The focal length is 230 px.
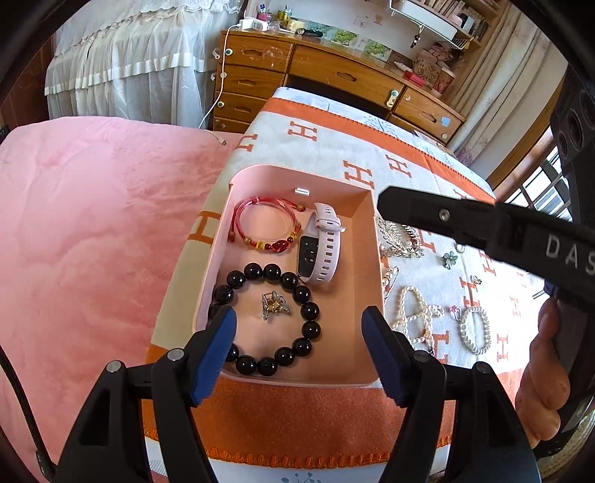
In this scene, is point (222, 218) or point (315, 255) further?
point (315, 255)

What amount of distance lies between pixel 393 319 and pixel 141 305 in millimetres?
323

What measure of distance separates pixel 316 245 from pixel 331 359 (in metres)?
0.10

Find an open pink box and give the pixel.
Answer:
[297, 381]

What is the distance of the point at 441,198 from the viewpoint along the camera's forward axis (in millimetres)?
87

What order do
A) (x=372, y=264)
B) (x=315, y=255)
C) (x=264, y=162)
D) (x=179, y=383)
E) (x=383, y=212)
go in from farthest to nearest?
1. (x=264, y=162)
2. (x=315, y=255)
3. (x=372, y=264)
4. (x=383, y=212)
5. (x=179, y=383)

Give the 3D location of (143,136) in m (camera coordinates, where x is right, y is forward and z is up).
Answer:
(-0.383, 0.425, 0.292)

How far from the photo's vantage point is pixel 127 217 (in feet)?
1.06

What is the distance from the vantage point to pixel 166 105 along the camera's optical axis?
837 mm

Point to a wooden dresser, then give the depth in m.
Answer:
(334, 78), 0.758 m

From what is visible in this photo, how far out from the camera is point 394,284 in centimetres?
22.4

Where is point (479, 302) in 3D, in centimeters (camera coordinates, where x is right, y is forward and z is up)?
(26.6, 24.8, -7.2)

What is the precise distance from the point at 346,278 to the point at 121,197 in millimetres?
422

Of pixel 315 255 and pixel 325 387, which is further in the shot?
pixel 315 255

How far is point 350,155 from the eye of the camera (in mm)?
323

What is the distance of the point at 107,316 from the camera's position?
0.24 m

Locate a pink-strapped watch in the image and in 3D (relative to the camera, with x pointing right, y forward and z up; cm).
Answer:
(323, 253), at (1.9, 16.0, -0.1)

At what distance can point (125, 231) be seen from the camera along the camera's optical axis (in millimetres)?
310

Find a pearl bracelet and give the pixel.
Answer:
(473,327)

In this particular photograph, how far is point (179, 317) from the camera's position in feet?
0.53

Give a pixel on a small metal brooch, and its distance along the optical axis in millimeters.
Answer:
[273, 301], 173 millimeters

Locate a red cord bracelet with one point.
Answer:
(277, 247)

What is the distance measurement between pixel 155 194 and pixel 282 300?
342 millimetres
